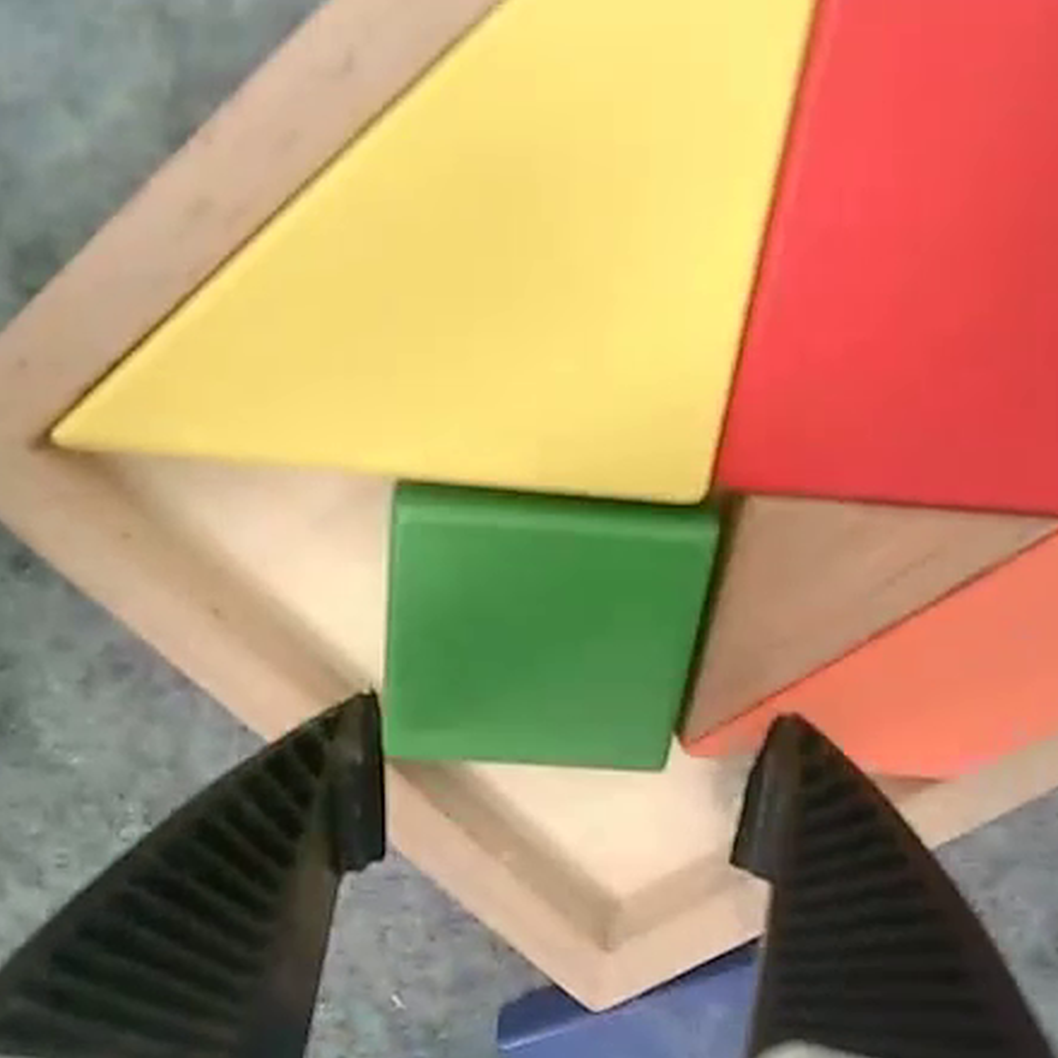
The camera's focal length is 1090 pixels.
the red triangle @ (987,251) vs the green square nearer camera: The red triangle.
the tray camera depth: 12.3 centimetres.
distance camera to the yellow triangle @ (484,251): 10.3 centimetres.
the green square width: 3.5 centimetres.
